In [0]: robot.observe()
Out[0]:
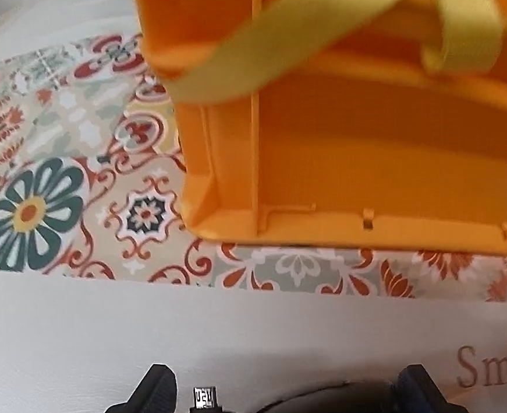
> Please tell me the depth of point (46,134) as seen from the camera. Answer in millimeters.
Approximately 264mm.
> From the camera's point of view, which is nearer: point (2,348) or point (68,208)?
Point (2,348).
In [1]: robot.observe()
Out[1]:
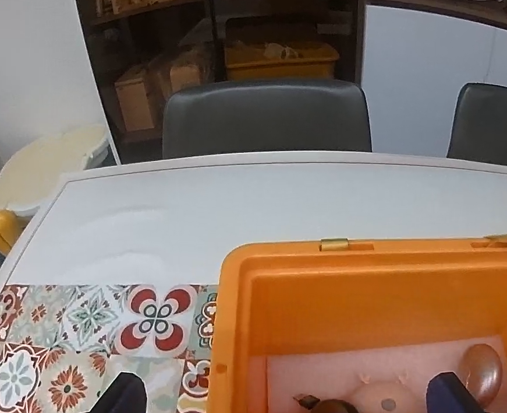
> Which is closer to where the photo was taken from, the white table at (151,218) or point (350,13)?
The white table at (151,218).
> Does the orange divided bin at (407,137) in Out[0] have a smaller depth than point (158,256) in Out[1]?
Yes.
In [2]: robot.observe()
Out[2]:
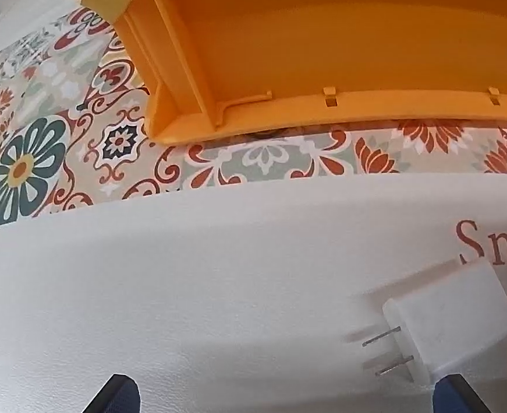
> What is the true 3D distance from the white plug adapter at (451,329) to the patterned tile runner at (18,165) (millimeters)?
Approximately 293mm.
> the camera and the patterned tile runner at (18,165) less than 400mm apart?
Yes.
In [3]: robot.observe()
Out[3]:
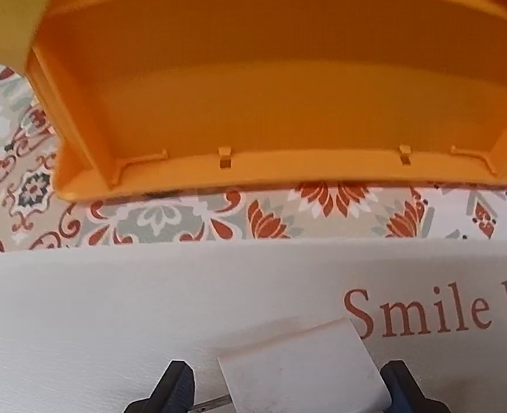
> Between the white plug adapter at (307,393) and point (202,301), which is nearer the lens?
The white plug adapter at (307,393).
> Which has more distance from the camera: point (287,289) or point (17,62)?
Point (287,289).
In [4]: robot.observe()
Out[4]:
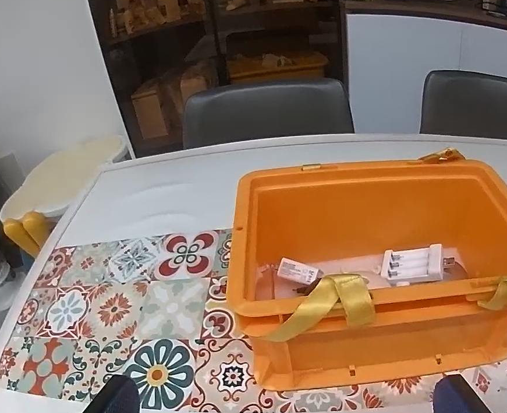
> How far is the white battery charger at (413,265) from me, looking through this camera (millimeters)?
Approximately 397mm.
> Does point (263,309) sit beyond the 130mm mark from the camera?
Yes.
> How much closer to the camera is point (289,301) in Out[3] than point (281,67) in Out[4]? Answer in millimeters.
1097mm.
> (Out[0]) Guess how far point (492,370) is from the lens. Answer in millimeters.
Approximately 152mm.
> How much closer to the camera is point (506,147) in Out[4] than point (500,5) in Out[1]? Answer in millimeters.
327mm.
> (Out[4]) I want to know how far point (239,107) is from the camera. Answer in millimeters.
Approximately 796mm.
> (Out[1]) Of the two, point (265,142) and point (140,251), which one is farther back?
Point (265,142).
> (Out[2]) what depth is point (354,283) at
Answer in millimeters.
Approximately 148mm.
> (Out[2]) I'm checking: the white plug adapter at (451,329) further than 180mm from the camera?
No.
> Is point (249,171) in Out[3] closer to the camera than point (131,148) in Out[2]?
Yes.
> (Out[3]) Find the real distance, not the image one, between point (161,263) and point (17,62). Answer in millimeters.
Approximately 115mm.
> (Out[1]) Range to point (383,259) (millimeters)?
Approximately 244mm.
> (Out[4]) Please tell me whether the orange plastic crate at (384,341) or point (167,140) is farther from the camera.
Point (167,140).
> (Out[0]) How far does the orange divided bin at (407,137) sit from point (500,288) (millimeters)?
Approximately 126mm.
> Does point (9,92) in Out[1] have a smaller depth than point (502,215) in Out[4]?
No.
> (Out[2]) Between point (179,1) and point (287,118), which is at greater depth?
Point (287,118).
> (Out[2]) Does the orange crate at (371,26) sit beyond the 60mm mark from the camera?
Yes.
